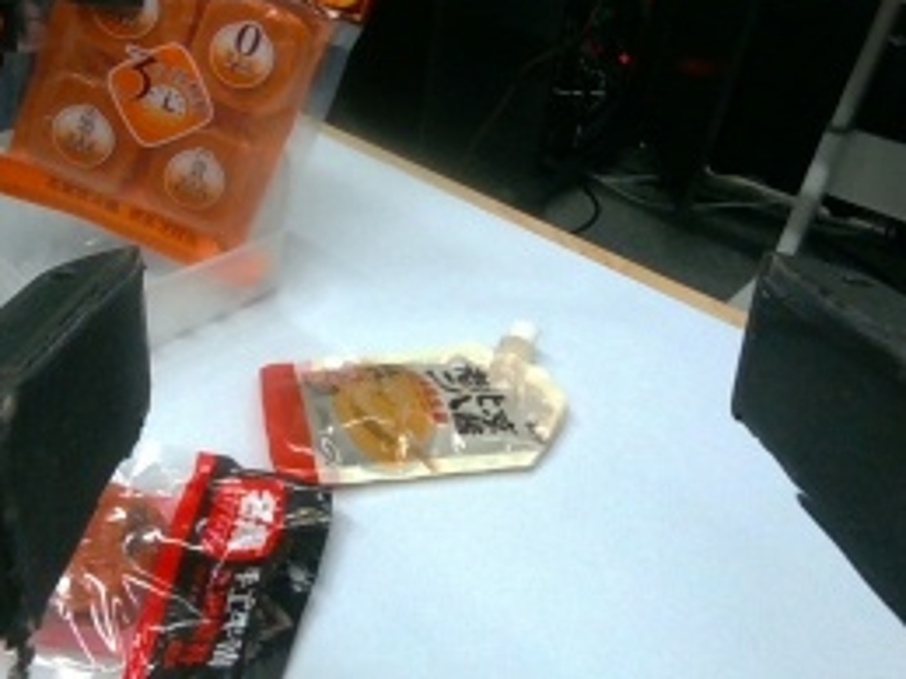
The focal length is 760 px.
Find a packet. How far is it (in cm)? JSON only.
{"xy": [453, 411], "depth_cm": 39.3}
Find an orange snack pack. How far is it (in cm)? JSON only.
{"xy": [180, 85], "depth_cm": 42.9}
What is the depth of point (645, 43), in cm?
210.7
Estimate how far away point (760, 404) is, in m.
0.091
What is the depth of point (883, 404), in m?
0.071
